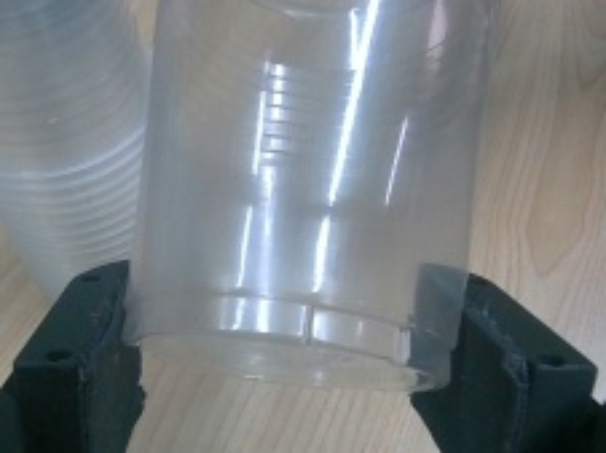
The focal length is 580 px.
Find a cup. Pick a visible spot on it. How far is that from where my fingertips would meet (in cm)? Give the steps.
Where the fingertips would meet: at (272, 328), depth ≈ 11.4 cm
Cup: at (298, 255), depth ≈ 7.8 cm
Ahead = object depth - fingertip depth = 7.8 - 11.4 = -3.6 cm
Right of the fingertips ≈ 0.1 cm
Down from the fingertips ≈ -1.2 cm
Distance = √(ahead² + right² + down²) = √((-3.6)² + 0.1² + (-1.2)²) = 3.8 cm
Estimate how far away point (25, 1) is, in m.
0.136
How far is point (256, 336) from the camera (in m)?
0.077
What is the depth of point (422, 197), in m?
0.081
